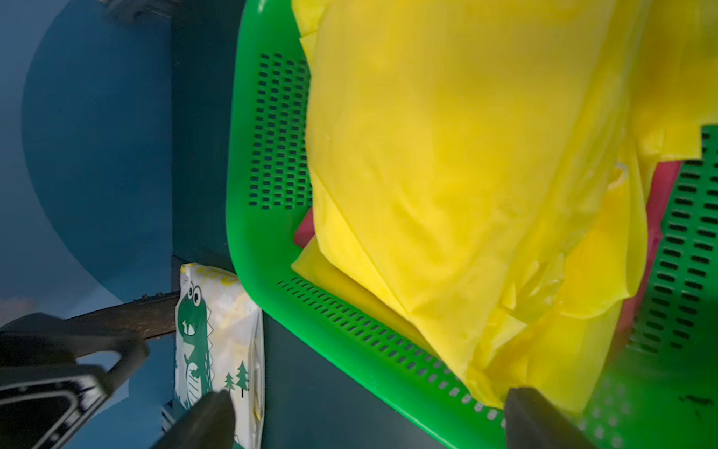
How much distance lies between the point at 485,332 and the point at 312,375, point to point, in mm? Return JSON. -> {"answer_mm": 309}
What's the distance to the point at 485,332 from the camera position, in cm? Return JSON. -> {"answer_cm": 15.1}
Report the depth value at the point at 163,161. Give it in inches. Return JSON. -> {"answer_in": 26.2}
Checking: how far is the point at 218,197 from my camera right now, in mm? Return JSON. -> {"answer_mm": 550}
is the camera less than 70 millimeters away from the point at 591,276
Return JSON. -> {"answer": false}
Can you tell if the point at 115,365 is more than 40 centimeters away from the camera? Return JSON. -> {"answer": false}
